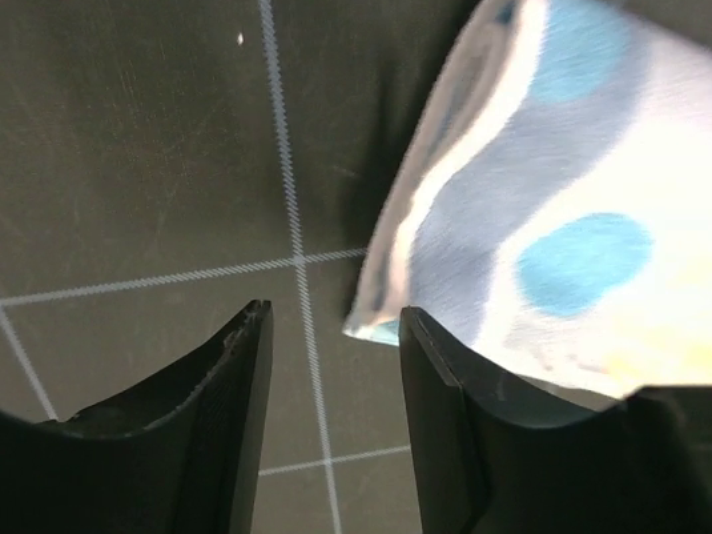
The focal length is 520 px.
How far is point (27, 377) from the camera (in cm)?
19.1
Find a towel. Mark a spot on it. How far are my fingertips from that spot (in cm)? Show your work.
Where the fingertips would meet: at (335, 318), depth ≈ 14.9 cm
Towel: at (575, 219), depth ≈ 17.1 cm
Ahead = object depth - fingertip depth = 17.1 - 14.9 = 2.2 cm
Right of the fingertips ≈ 7.8 cm
Down from the fingertips ≈ -3.0 cm
Straight-line distance = √(ahead² + right² + down²) = √(2.2² + 7.8² + (-3.0)²) = 8.6 cm
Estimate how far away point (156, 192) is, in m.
0.16
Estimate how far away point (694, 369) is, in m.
0.21
